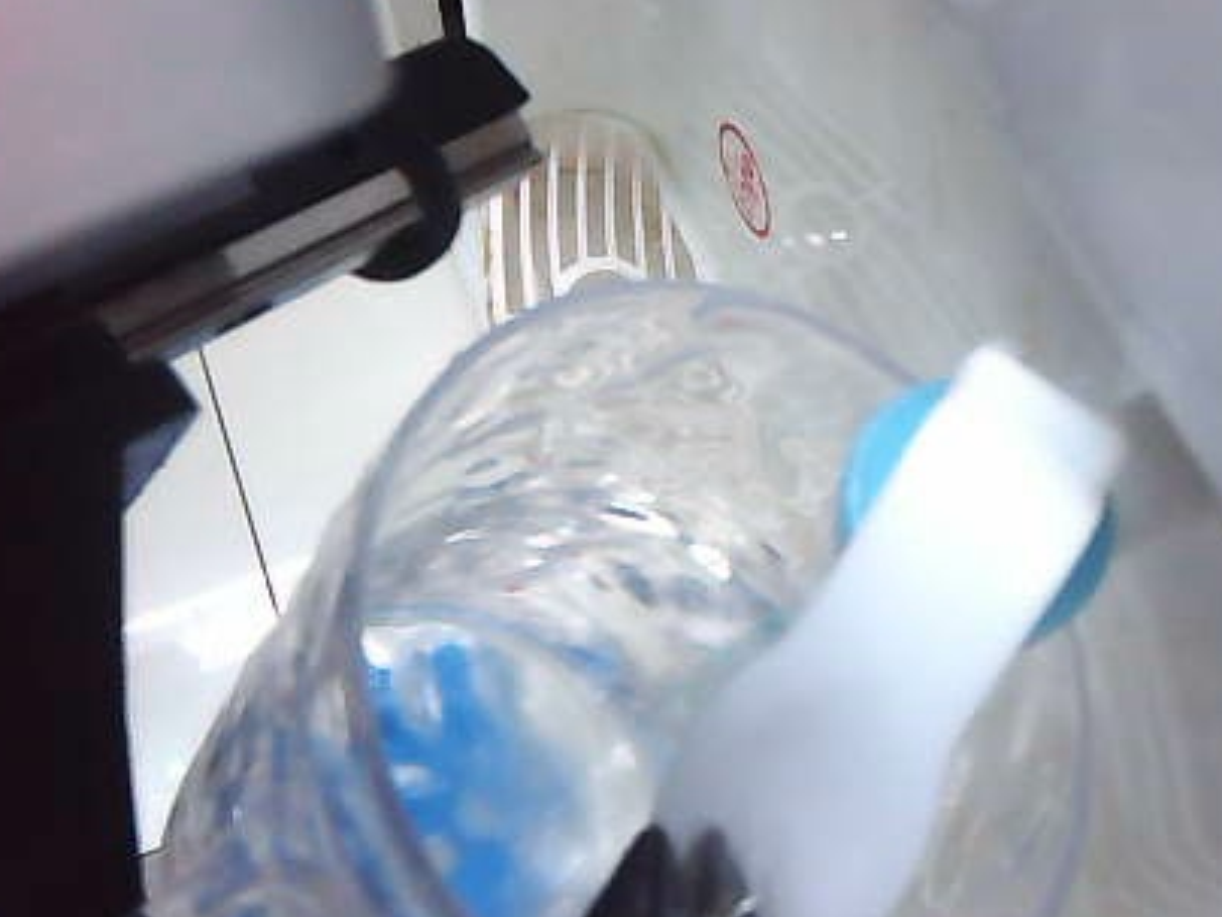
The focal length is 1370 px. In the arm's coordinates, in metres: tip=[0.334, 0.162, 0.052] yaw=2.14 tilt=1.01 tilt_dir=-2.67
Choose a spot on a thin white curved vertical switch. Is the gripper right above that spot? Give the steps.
Thin white curved vertical switch: at (872, 709)
Spot straight below the gripper: (669, 833)
Offset right in the image ≈ 0.013 m
Offset up in the image ≈ 0.009 m
Image right, in the arm's axes = (cos(yaw), sin(yaw)) = (cos(2.14), sin(2.14)) = (-0.539, 0.842)
Image up, in the arm's axes = (-sin(yaw), cos(yaw)) = (-0.842, -0.539)
Move = offset right * image right + offset up * image up = 0.013 * (-0.539, 0.842) + 0.009 * (-0.842, -0.539) = (-0.015, 0.006) m
New position = tip + move = (0.334, 0.162) + (-0.015, 0.006) = (0.319, 0.168) m
Length of the move = sqrt((-0.015)^2 + 0.006^2) = 0.016 m
Lined up (within 0.02 m)? 0.016 < 0.02, so yes
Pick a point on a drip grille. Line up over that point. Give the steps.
Drip grille: at (570, 198)
Spot straight below the gripper: (669, 833)
Offset right in the image ≈ -0.023 m
Offset up in the image ≈ 0.169 m
Image right, in the arm's axes = (cos(yaw), sin(yaw)) = (cos(2.14), sin(2.14)) = (-0.539, 0.842)
Image up, in the arm's axes = (-sin(yaw), cos(yaw)) = (-0.842, -0.539)
Move = offset right * image right + offset up * image up = -0.023 * (-0.539, 0.842) + 0.169 * (-0.842, -0.539) = (-0.130, -0.110) m
New position = tip + move = (0.334, 0.162) + (-0.130, -0.110) = (0.204, 0.052) m
Length of the move = sqrt((-0.130)^2 + (-0.110)^2) = 0.170 m
Lined up to begin with (within 0.02 m)? 0.170 >= 0.02, so no
